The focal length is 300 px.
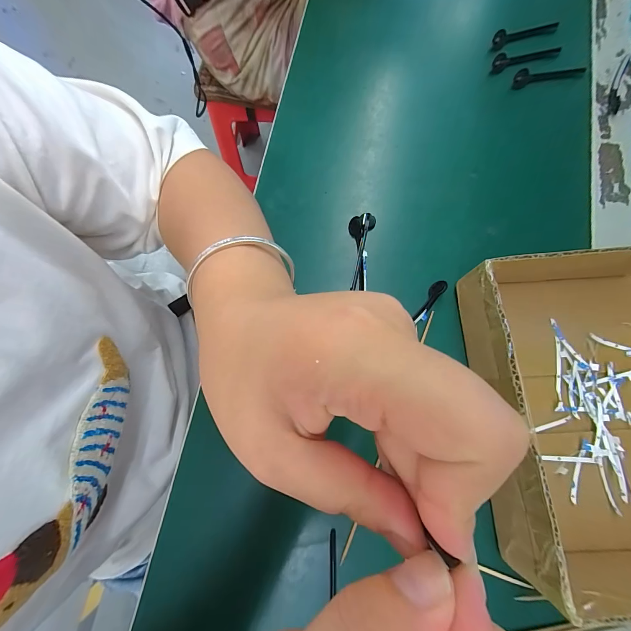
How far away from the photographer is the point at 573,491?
0.702 ft

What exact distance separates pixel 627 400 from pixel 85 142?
1.325 feet

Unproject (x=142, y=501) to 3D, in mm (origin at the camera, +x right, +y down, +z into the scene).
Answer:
(-163, 175, 287)

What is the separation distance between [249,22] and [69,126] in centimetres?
54.1

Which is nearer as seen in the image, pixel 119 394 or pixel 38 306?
pixel 38 306

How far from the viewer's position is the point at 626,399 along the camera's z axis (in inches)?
8.95

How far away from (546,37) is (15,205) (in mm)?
472

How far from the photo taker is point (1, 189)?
154mm

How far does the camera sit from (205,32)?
0.541 meters

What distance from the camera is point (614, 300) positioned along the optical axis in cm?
24.3

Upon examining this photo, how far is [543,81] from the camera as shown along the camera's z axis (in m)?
0.296

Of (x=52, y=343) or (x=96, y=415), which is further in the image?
(x=96, y=415)

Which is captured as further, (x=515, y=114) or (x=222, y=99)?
(x=222, y=99)

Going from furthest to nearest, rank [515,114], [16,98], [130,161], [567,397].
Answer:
[515,114] > [567,397] > [130,161] > [16,98]

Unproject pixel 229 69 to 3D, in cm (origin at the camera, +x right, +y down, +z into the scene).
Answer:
(-16.6, -47.2, 58.5)

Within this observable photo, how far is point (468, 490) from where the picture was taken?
66mm

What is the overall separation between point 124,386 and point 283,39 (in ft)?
2.106

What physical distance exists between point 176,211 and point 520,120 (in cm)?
37.0

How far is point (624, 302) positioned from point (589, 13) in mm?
314

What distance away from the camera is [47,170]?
16.8 centimetres

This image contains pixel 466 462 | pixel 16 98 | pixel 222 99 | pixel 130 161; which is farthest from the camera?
pixel 222 99

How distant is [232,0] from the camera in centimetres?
50.6

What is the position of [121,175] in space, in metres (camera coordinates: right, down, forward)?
(-0.126, -0.091, 0.197)
